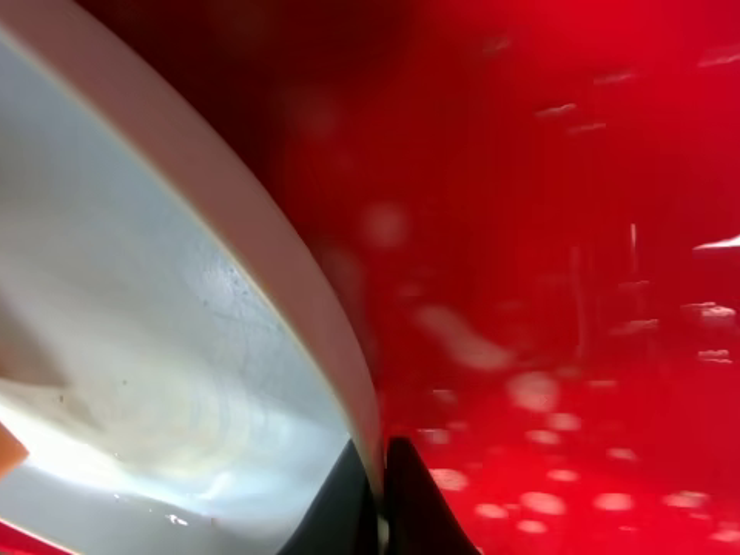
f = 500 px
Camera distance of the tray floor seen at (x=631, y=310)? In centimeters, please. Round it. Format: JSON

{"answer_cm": 8}

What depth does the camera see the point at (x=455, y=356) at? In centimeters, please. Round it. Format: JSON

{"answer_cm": 9}

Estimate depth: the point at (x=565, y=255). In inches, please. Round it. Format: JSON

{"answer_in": 3}

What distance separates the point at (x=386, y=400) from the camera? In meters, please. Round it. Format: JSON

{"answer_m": 0.11}

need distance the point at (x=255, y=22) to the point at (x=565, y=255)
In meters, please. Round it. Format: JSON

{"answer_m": 0.05}

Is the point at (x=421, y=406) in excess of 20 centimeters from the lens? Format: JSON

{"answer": false}

